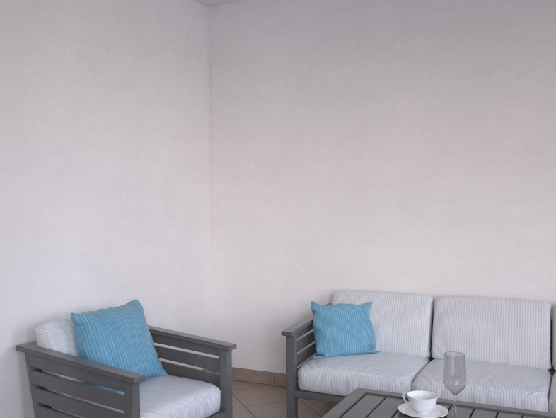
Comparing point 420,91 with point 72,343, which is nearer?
point 72,343

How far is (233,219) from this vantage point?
15.8ft

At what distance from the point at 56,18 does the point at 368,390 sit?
256 cm

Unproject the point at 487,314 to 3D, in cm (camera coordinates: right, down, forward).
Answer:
(125, 63, 381)

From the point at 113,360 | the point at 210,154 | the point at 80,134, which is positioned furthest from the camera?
the point at 210,154

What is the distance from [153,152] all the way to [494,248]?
2304mm

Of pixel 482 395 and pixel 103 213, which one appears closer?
pixel 482 395

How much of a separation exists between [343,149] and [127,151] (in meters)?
1.49

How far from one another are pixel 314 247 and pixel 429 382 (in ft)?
4.62

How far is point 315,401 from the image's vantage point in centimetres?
431

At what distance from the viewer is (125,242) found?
3951 millimetres

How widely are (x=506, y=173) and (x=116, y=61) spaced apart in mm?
2535

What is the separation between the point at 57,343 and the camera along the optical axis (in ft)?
10.2

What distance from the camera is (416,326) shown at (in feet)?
13.0

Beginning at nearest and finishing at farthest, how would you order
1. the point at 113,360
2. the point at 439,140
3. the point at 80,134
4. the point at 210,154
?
the point at 113,360
the point at 80,134
the point at 439,140
the point at 210,154

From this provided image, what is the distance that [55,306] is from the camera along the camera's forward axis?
3.40m

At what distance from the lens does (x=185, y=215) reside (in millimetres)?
4579

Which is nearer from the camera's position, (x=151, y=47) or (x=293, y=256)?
(x=151, y=47)

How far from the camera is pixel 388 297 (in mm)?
4106

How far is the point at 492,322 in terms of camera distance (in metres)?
3.78

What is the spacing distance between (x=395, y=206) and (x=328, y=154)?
60 centimetres

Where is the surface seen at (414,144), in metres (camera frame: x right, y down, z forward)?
(0.90, -0.43, 4.23)

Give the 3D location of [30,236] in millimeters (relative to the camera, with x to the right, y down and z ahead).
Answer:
(-1303, 147, 3247)
